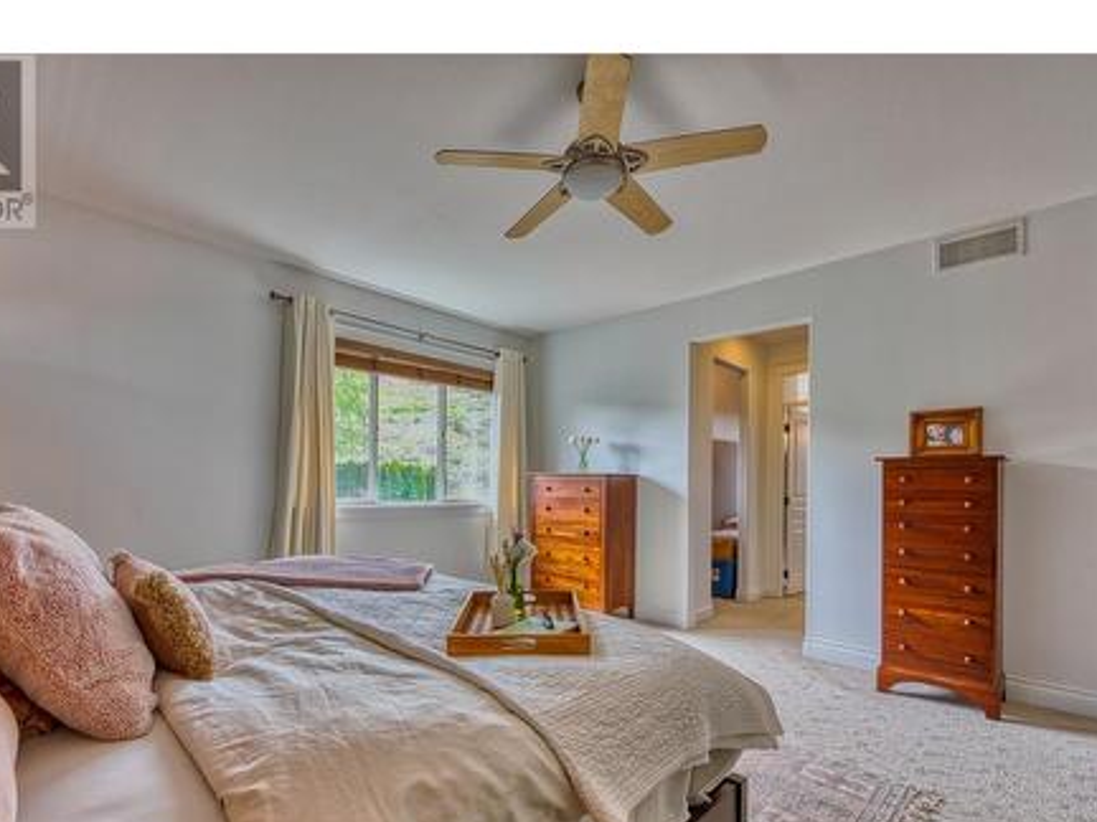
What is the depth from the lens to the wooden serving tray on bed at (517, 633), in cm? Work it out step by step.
Opposite edges: (446, 635), (592, 635)
True size parallel to the image plane ≈ 34.2 cm
Apparent size = 592 − 446 = 146 px
Focal length ≈ 550 px
Distance = focal length × true size ÷ apparent size = 550 × 34.2 ÷ 146 = 128.8 cm
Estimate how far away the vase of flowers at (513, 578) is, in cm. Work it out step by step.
Opposite edges: (516, 529), (502, 626)
True size parallel to the image plane ≈ 29.9 cm
Apparent size = √((516 − 502)² + (626 − 529)²) = 98 px
Distance = focal length × true size ÷ apparent size = 550 × 29.9 ÷ 98 = 167.8 cm
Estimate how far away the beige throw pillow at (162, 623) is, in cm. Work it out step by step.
Opposite edges: (127, 552), (197, 679)
True size parallel to the image plane ≈ 29.5 cm
Apparent size = √((197 − 127)² + (679 − 552)²) = 145 px
Distance = focal length × true size ÷ apparent size = 550 × 29.5 ÷ 145 = 111.9 cm
